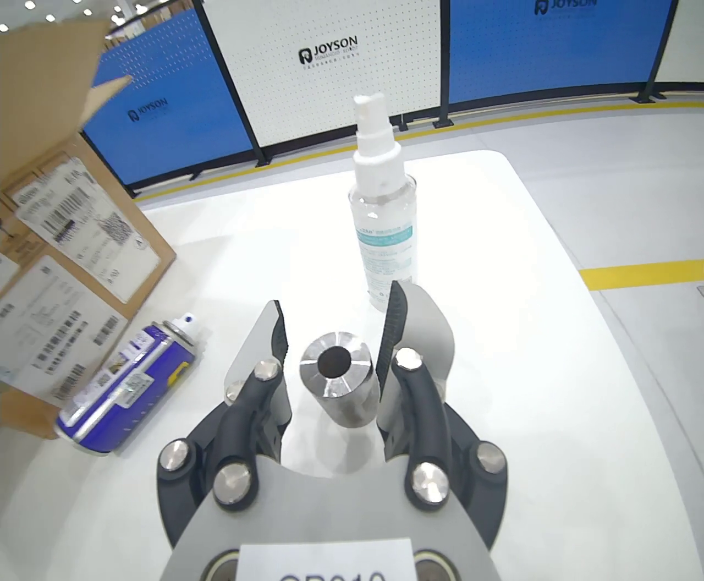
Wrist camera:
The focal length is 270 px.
Q: distance between the small cylindrical container located at (135, 378) and the white label located at (64, 206)?
approx 177 mm
The small cylindrical container located at (135, 378) is how far from the camera?
It's 182 mm away.
In this picture, how far from the camera is the white label located at (64, 206)?
Its depth is about 221 mm.
the small cylindrical container located at (135, 378) how wide
Roughly 46 mm.
